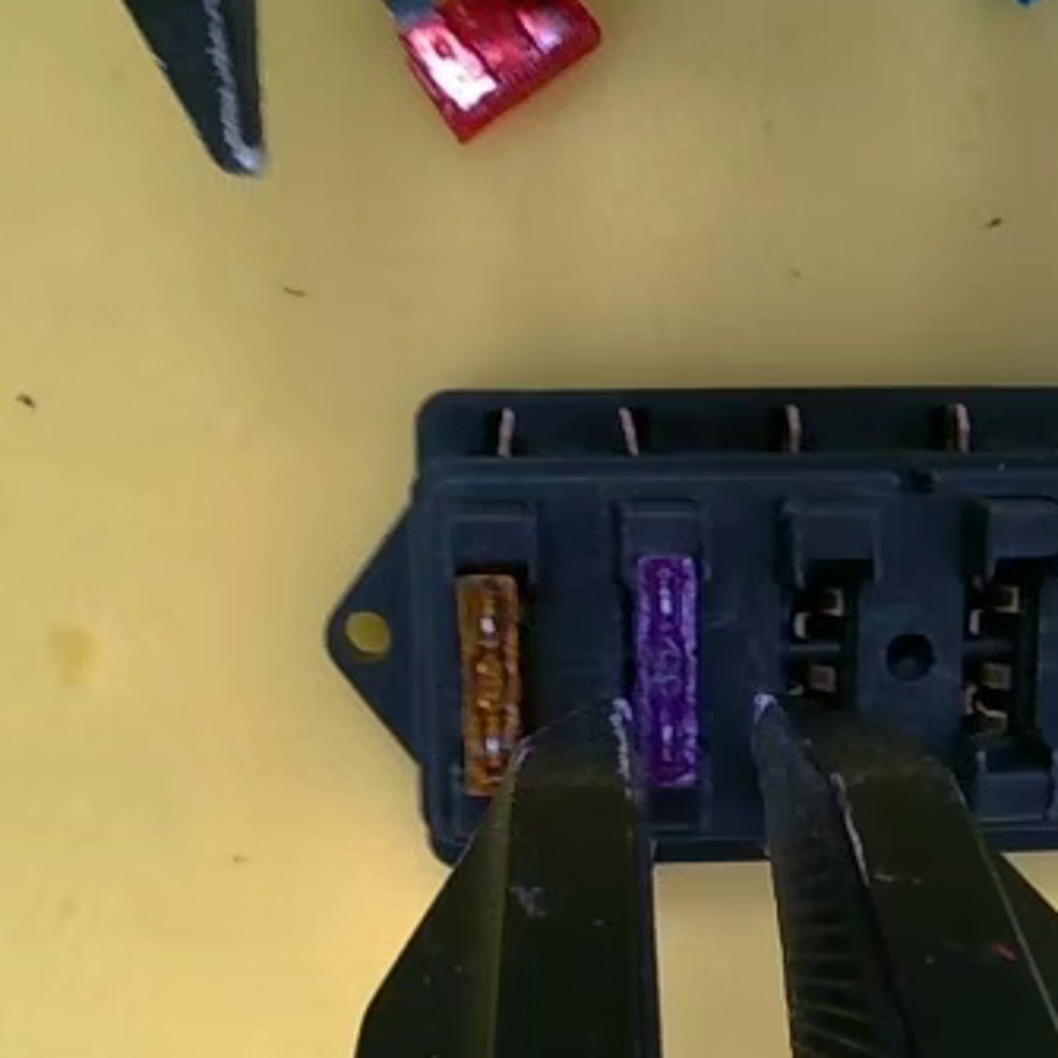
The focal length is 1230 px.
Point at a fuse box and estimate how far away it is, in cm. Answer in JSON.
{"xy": [889, 620], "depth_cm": 11.7}
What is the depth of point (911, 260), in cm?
13.9
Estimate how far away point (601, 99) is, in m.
0.134
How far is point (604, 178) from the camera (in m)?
0.135
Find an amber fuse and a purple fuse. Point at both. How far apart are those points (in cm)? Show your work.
Amber fuse: at (494, 667), depth ≈ 11.4 cm
Purple fuse: at (667, 667), depth ≈ 11.6 cm
Offset in the image plane ≈ 1.6 cm
Depth offset = 11.6 - 11.4 = 0.2 cm
Straight-line distance = √(offset in the image plane² + depth offset²) = √(1.6² + 0.2²) = 1.6 cm
